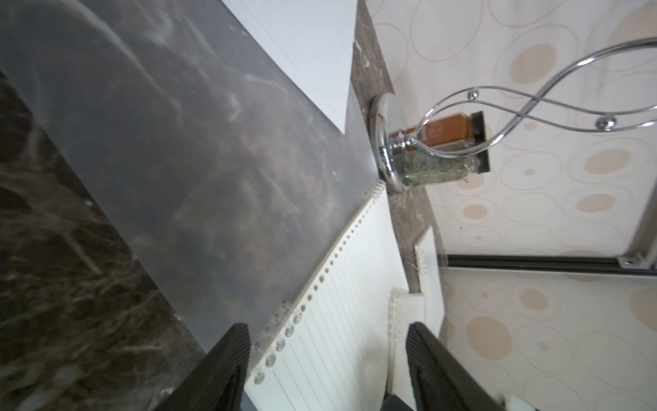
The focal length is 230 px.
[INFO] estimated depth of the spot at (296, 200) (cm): 17.9
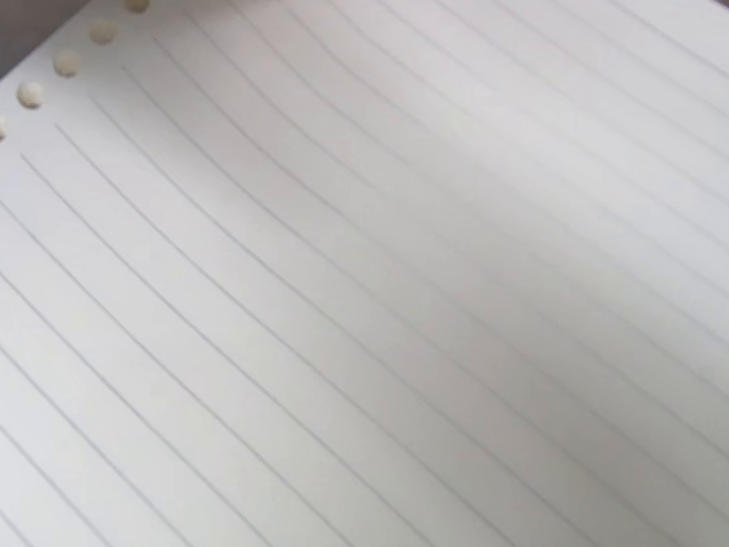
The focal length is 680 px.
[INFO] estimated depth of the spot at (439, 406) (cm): 12.6
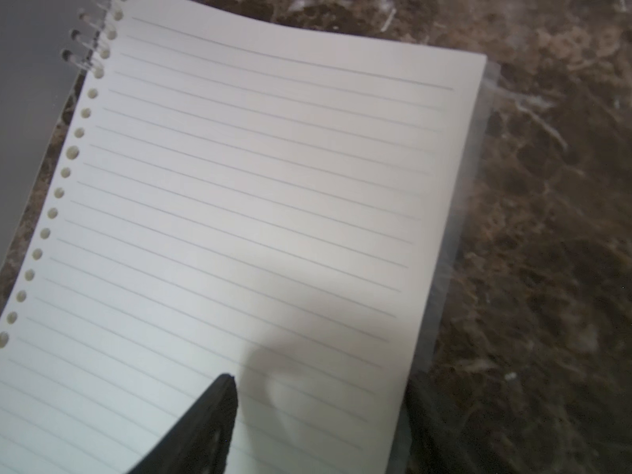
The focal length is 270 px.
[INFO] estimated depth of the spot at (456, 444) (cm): 6.3
